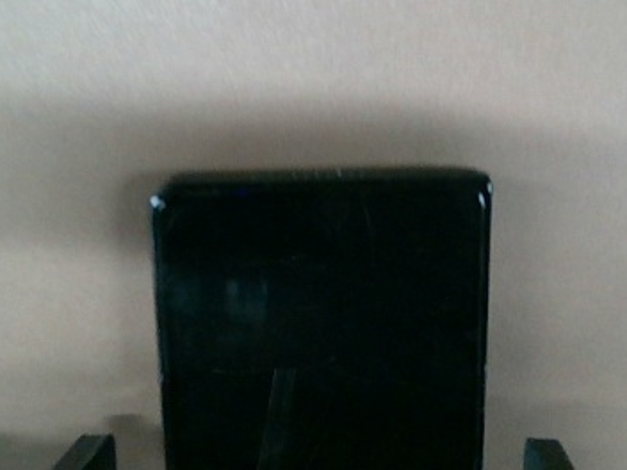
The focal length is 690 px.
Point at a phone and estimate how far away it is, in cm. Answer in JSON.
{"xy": [321, 292], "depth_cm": 13.3}
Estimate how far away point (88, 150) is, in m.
0.138
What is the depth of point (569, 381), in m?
0.167
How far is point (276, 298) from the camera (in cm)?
13.3
